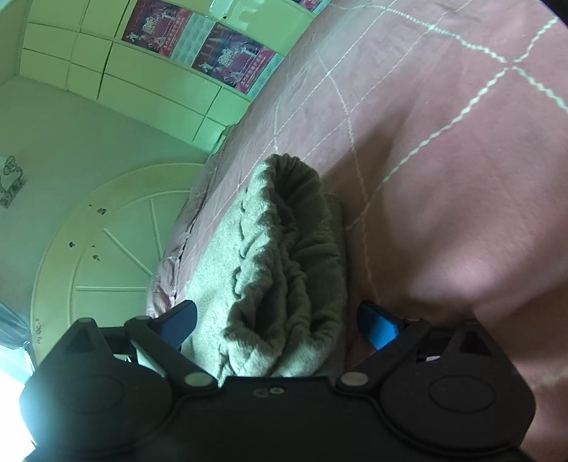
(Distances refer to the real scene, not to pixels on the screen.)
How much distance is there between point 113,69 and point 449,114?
7.217 ft

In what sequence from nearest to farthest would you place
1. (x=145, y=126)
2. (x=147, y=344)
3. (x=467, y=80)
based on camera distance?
(x=147, y=344), (x=467, y=80), (x=145, y=126)

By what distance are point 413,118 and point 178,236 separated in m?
1.04

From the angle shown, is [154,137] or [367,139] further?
[154,137]

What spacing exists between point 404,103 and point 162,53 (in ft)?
6.24

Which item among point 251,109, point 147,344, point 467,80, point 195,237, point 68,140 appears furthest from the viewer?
point 68,140

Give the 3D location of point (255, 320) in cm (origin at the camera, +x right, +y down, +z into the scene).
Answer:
(-1.1, 3.6, 12.2)

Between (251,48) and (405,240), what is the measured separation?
1.78 metres

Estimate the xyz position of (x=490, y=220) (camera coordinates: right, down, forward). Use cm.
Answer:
(9.1, -1.0, 8.7)

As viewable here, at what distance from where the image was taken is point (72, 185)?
1194 mm

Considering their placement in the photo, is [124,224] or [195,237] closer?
[195,237]

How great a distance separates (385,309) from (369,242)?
0.05 meters

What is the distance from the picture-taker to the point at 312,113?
33.9 cm

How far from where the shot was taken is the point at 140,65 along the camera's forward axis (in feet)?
4.55

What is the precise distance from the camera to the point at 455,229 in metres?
0.10

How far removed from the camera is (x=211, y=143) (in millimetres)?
1951

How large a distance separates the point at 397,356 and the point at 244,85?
1898 millimetres

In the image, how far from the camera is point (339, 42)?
14.56 inches

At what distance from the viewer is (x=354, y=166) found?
0.20 meters

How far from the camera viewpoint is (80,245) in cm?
107.5

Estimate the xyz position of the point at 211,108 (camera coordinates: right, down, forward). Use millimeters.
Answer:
(-492, -986, 1710)

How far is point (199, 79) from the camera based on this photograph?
1.53 m

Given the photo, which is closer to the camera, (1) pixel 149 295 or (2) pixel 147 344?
(2) pixel 147 344
